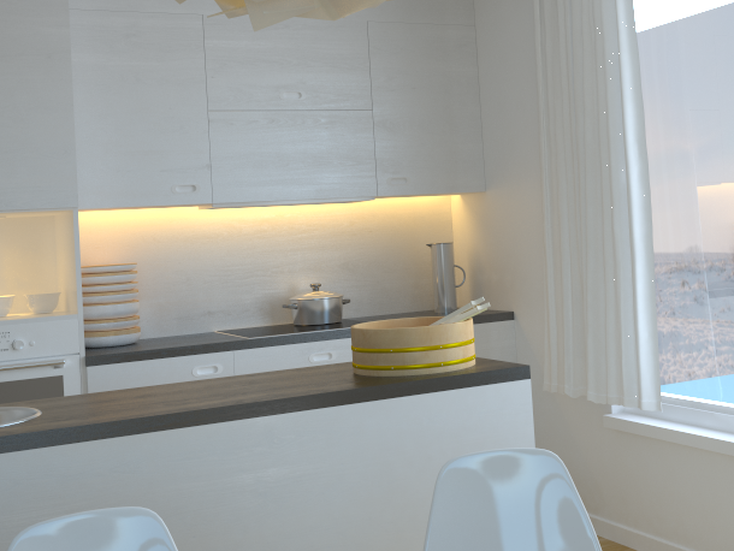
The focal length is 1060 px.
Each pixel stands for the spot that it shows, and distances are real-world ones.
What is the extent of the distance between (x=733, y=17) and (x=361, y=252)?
2376mm

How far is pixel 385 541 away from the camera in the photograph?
296 centimetres

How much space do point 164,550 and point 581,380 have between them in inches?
112

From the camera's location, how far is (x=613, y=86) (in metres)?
4.20

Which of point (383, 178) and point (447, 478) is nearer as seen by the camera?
point (447, 478)

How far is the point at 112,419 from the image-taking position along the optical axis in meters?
2.71

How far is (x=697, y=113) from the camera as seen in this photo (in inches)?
157

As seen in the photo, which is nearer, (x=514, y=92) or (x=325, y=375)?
(x=325, y=375)

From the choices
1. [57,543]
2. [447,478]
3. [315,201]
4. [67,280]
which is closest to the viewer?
[57,543]

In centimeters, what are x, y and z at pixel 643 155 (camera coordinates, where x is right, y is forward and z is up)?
(109, 413, 47)

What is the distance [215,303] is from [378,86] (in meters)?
1.31

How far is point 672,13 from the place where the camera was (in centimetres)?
407

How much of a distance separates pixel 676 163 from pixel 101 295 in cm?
250

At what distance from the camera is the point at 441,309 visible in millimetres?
5441

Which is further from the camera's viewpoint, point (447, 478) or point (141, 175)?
point (141, 175)

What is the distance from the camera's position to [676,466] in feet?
13.6

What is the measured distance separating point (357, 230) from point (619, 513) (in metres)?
1.93

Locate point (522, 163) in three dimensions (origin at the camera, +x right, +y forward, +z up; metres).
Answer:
(0.74, 5.01, 0.53)

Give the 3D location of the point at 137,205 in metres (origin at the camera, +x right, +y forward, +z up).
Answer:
(-0.98, 4.68, 0.31)

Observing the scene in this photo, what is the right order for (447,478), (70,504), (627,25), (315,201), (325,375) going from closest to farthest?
(447,478), (70,504), (325,375), (627,25), (315,201)

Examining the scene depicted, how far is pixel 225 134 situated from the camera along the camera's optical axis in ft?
15.8

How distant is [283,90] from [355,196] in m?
0.60

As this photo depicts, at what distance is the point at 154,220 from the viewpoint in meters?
5.10
